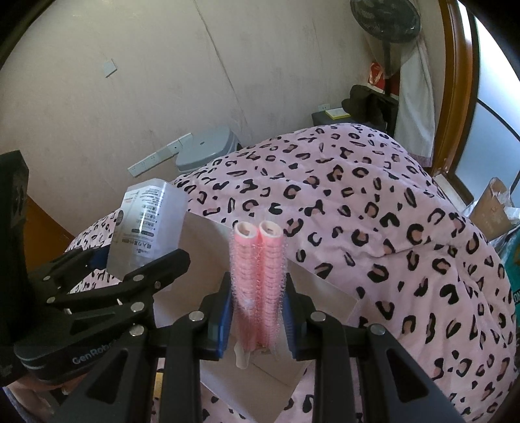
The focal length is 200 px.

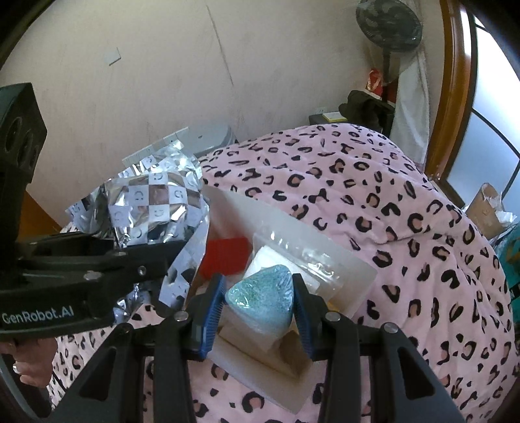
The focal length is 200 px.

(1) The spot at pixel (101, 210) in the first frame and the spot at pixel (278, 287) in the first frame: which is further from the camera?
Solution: the spot at pixel (101, 210) in the first frame
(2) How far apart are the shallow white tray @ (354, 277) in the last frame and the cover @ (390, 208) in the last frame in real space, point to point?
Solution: about 10.1 in
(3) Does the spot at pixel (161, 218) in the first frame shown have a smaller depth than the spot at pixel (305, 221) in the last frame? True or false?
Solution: true
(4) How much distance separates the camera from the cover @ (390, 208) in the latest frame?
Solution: about 11.7 in
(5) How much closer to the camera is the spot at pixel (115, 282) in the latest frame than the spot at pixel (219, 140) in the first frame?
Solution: 30.1 in
